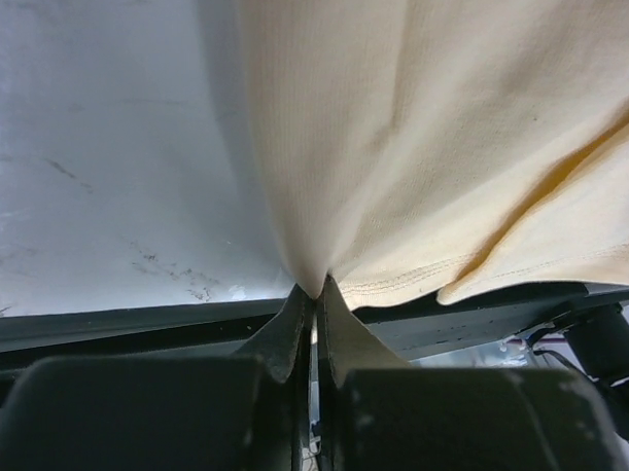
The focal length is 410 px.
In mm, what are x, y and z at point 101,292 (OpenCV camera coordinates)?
(-59, 16, 112)

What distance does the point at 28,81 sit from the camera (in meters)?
0.06

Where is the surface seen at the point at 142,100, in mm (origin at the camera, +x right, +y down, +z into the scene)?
(-27, -21, 63)

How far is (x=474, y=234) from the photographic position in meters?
0.15

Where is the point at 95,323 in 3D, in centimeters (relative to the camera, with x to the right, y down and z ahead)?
(-7.2, 2.9, 13.3)

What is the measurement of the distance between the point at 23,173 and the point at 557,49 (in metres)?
0.10

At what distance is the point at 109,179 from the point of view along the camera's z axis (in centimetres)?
7.6

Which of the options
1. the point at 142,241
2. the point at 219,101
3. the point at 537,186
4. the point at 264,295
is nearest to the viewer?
the point at 219,101

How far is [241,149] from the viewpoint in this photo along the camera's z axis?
0.08 meters

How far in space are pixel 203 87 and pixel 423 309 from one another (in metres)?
0.21

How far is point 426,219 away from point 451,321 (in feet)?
0.61

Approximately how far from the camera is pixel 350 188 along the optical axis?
3.92 inches

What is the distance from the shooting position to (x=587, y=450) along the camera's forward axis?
2.9 centimetres

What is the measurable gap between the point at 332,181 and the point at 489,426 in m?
0.07

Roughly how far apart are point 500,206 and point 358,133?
72mm

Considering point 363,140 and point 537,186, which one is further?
point 537,186

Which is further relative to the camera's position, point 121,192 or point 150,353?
point 150,353

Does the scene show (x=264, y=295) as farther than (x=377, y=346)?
Yes

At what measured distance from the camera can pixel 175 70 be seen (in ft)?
0.20

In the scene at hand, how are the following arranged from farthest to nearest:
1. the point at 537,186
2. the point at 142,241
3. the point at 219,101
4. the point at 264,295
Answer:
the point at 264,295, the point at 537,186, the point at 142,241, the point at 219,101

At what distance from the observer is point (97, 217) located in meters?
0.09

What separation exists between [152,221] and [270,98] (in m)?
0.04

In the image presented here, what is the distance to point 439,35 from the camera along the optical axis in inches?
2.70
